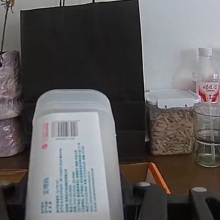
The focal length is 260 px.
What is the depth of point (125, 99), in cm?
51.0
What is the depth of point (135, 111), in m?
0.510
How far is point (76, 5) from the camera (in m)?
0.506
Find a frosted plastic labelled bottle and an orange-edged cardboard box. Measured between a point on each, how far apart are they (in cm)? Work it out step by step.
Frosted plastic labelled bottle: pixel (73, 158), depth ≈ 9.9 cm
Orange-edged cardboard box: pixel (157, 173), depth ≈ 31.8 cm
Difference across the image ≈ 12.5 cm
Depth difference = 31.8 - 9.9 = 21.9 cm
Straight-line distance = sqrt(difference across the image^2 + depth difference^2) = sqrt(12.5^2 + 21.9^2) = 25.2 cm
